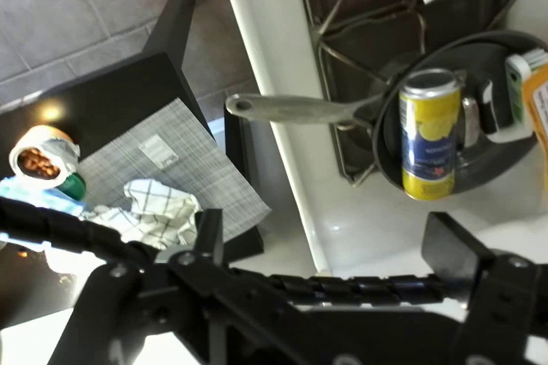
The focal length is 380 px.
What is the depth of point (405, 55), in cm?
45.3
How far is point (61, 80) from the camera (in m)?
1.356
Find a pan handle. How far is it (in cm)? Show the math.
Location: (277, 109)
Edges: (303, 97), (303, 123)
Size in the image = 123 - 97 = 26 px
Physical size ~ 2.6 cm
Depth = focal length * physical size / size in the image = 380 * 2.6 / 26 = 38.0 cm
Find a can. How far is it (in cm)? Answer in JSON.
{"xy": [430, 93], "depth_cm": 36.0}
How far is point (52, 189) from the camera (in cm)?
69.8
